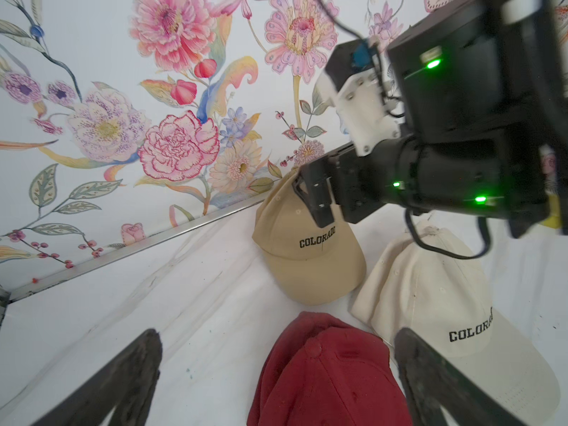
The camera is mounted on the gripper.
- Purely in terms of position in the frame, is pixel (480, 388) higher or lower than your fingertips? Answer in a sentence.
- Pixel (480, 388) is lower in the frame.
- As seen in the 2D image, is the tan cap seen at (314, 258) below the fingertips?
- No.
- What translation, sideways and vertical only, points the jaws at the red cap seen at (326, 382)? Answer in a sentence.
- Translate 0.044 metres to the right and 0.148 metres down.
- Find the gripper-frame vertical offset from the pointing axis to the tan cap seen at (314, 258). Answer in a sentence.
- For the arm to point straight at the tan cap seen at (314, 258), its up/down shift in the gripper's frame is 0.186 metres down.
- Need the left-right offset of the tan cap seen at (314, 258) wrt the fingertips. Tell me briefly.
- Should be 0.064 metres to the right.
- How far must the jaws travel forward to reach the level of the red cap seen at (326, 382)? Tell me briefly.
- Estimated 0.067 metres.
